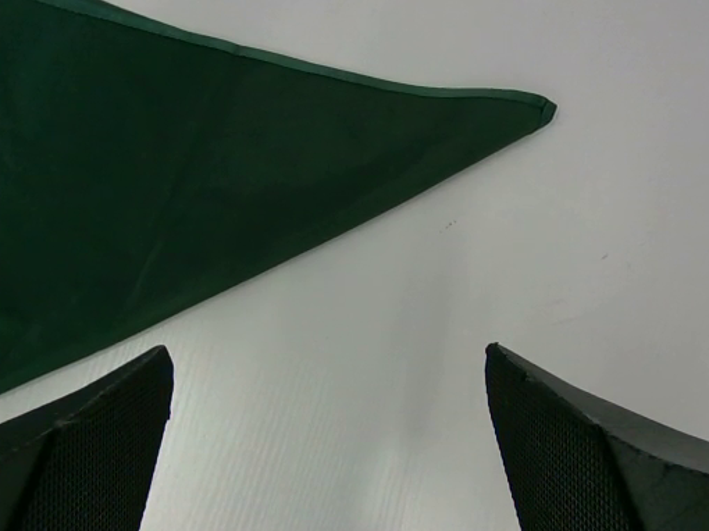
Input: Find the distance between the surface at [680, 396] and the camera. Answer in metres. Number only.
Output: 0.347
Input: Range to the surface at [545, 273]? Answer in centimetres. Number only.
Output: 36.3
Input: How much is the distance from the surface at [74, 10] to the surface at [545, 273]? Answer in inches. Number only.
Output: 15.4
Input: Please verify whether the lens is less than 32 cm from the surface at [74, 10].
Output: No.
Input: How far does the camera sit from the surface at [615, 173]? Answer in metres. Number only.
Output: 0.381
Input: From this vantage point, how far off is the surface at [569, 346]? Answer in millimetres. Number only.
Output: 352
